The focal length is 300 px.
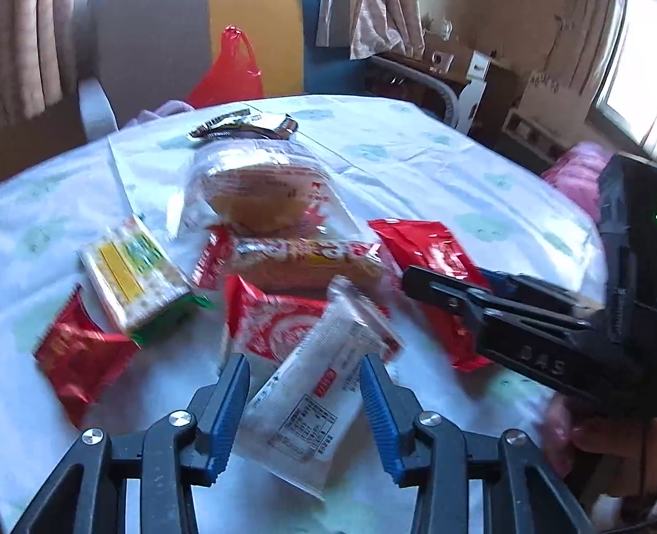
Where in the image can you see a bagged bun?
(256, 192)

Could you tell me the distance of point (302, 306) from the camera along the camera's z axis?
14.1cm

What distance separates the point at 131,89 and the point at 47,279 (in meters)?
0.855

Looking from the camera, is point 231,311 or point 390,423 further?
point 231,311

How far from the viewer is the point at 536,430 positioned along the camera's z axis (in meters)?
0.134

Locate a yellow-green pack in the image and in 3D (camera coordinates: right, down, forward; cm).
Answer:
(133, 281), at (-10.6, 0.7, 14.1)

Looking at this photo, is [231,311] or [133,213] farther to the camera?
[133,213]

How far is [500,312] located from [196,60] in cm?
105.4

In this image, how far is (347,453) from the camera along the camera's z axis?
11.8 cm

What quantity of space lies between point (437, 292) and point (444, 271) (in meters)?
0.027

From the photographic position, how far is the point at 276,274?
157 millimetres

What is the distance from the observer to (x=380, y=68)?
4.015 feet

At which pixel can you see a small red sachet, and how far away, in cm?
[79,355], 10.1 cm

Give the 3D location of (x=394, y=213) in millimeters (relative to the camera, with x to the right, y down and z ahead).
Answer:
(57, -46, 253)

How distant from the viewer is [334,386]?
0.117 metres

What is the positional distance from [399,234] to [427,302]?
5.2cm

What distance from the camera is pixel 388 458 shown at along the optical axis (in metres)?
0.071

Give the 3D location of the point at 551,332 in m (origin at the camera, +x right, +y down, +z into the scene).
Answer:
(0.092, 0.025, 0.097)

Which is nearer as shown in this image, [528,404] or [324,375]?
[324,375]

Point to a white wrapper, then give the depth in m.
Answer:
[310, 389], 0.113 m

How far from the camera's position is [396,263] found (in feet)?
0.606
